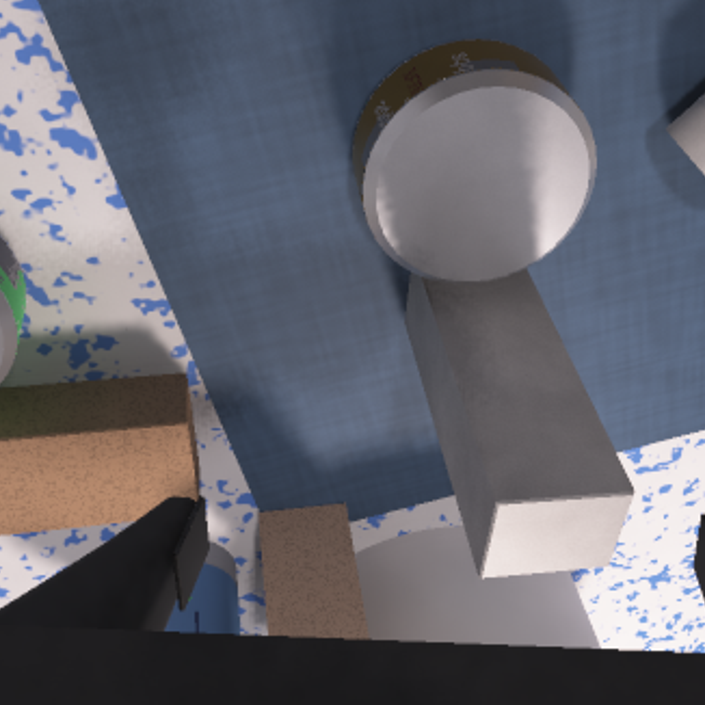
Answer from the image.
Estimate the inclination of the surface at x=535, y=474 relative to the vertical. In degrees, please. Roughly 0°.
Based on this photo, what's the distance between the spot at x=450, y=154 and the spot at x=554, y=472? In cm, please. Roughly 11.3 centimeters.
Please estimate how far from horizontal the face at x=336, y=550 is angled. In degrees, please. Roughly 90°.
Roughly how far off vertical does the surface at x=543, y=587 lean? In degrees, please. Roughly 2°.
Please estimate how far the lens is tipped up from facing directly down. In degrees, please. Roughly 40°.
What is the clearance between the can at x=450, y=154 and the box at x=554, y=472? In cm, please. Roughly 0.5 centimeters.
